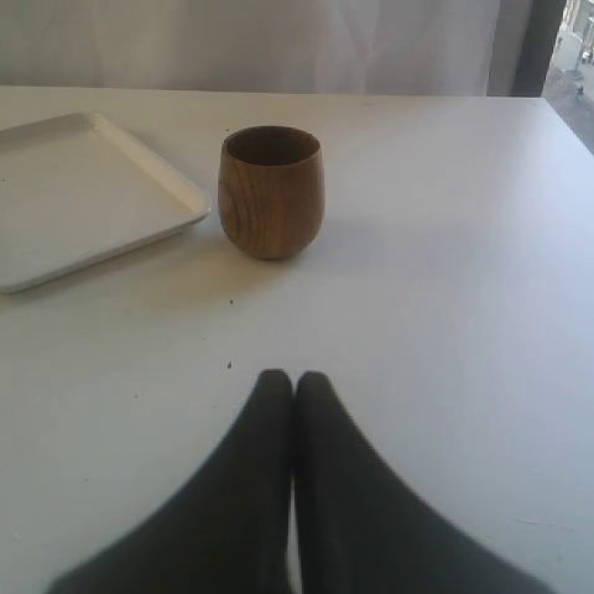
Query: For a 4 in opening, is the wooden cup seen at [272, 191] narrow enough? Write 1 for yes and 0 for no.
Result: 1
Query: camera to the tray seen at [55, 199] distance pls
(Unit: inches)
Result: Approximately 20.6 in.
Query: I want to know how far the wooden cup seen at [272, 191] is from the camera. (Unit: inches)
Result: The depth is 16.5 in.
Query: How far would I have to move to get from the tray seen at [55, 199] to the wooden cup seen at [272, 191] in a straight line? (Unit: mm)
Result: That's roughly 215 mm.
